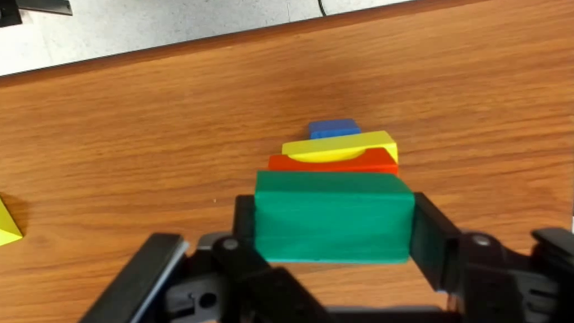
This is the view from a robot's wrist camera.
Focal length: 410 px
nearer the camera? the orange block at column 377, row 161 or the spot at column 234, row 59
The orange block at column 377, row 161.
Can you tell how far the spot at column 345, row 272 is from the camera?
12.3 inches.
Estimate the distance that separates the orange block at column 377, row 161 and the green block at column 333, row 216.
2.4 inches.
